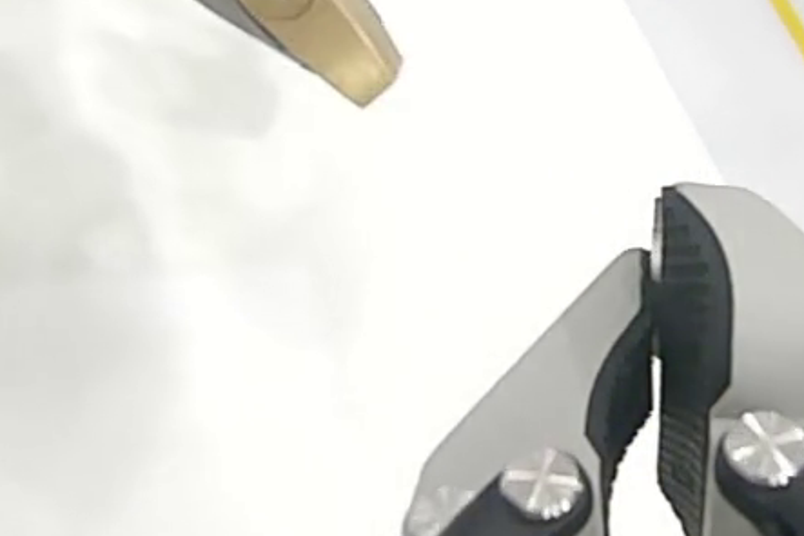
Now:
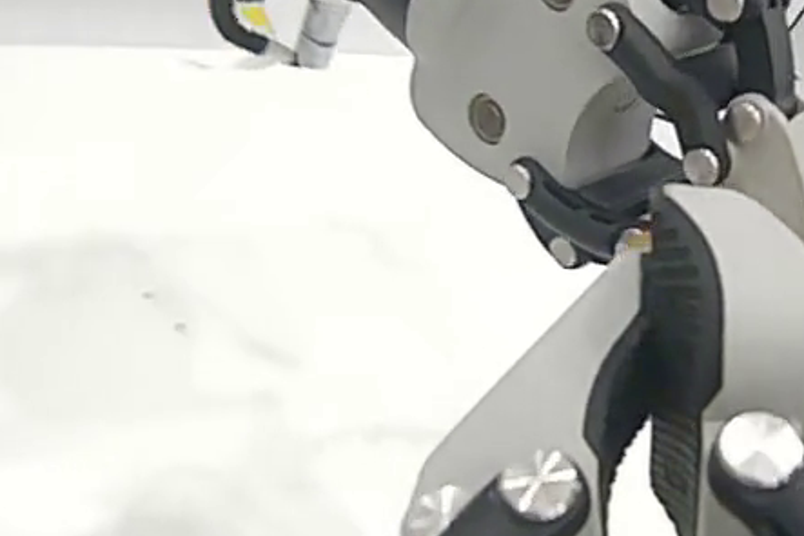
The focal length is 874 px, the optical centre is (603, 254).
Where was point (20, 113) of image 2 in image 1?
out of view
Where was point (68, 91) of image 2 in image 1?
out of view
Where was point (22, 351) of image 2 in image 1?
out of view
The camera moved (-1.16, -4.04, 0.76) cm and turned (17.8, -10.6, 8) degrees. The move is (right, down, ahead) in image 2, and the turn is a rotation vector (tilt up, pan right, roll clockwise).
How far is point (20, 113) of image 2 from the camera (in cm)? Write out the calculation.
Same point in image 1: out of view, so can't triangulate
Depth by eye ≈ 45.7 cm
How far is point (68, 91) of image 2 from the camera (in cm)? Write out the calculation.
Same point in image 1: out of view, so can't triangulate
Depth by eye ≈ 48.2 cm
